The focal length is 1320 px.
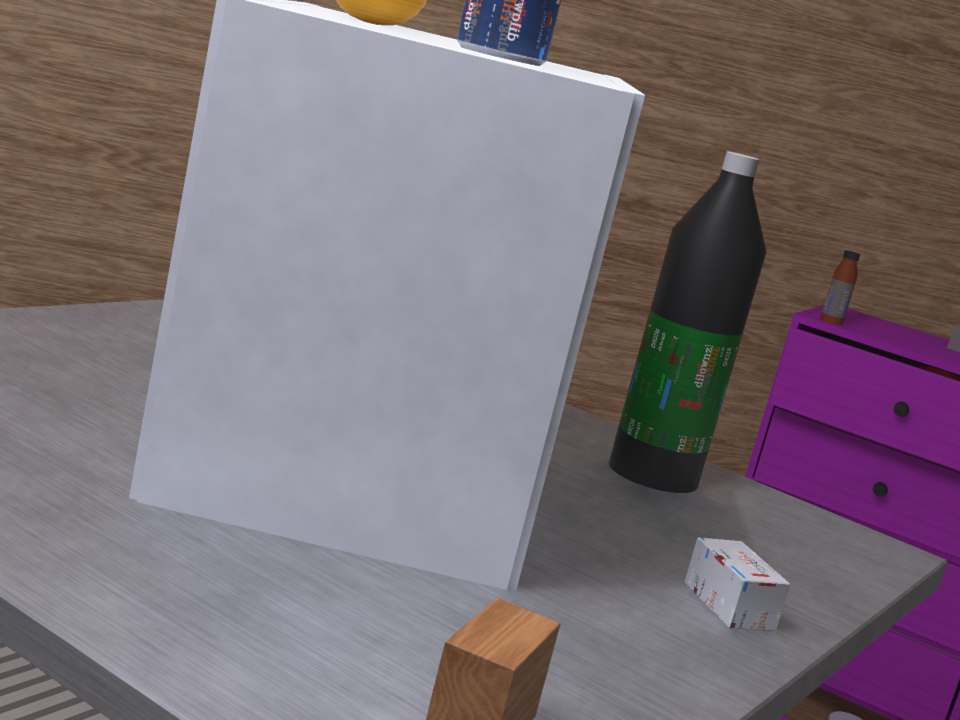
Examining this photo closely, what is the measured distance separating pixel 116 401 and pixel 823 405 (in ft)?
5.363

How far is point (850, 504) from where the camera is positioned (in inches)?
98.28

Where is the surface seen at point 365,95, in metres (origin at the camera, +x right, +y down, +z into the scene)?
(-0.074, -0.170, 0.848)

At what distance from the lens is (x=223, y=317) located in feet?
2.914

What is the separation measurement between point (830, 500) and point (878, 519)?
9.5 centimetres

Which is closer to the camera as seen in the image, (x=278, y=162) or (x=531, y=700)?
(x=531, y=700)

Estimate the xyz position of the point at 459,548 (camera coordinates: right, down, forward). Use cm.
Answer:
(-1.4, 13.2, 92.0)

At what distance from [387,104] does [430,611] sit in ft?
1.087

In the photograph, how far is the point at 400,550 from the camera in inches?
36.32

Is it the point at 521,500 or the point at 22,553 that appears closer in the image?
the point at 22,553

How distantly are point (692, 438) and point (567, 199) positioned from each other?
1.367ft

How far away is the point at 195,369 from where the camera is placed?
0.898m

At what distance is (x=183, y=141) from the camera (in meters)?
3.209

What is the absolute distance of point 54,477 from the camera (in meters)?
0.931

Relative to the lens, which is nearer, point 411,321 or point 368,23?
point 411,321

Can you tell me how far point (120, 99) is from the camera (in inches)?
123.73

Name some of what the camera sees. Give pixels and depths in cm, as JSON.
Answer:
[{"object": "bottle", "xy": [692, 335], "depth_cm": 118.1}, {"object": "box", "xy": [737, 584], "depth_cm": 94.7}]

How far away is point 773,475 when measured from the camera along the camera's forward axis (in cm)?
256.4
